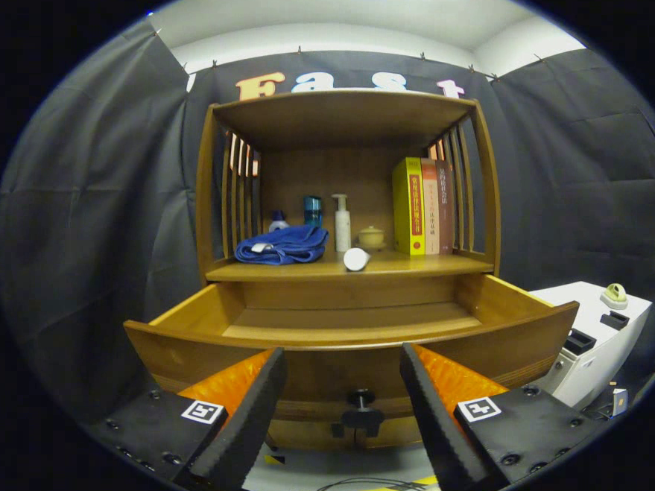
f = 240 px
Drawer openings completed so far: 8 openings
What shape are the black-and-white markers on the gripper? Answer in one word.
Square

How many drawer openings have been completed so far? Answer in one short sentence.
So far, 8 openings have been completed.

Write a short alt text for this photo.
A gripper in front of a wooden cabinet with an open, empty drawer and a shelf holding books, bottles and a blue cloth.

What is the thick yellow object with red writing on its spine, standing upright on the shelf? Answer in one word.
Book

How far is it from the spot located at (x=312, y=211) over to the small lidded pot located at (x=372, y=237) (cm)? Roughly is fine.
20cm

